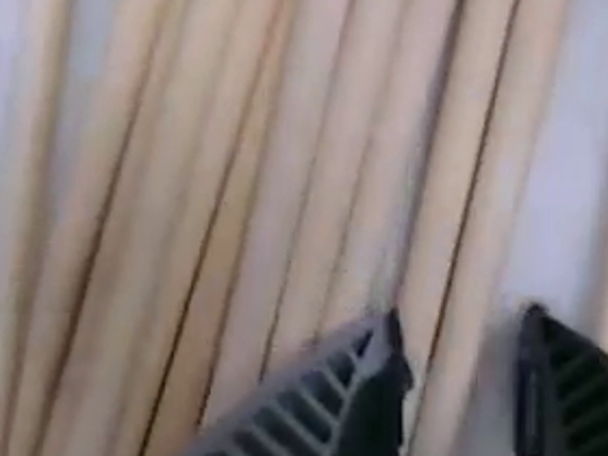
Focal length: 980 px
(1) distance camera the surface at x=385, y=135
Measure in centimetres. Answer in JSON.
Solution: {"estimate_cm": 12.2}
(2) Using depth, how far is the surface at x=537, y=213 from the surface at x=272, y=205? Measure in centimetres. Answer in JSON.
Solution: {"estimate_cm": 3.4}
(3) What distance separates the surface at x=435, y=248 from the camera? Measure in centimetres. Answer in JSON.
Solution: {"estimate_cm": 12.4}
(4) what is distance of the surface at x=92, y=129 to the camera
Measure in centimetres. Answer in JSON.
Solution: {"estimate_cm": 13.2}
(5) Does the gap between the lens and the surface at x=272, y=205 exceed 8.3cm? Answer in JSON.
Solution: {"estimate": true}
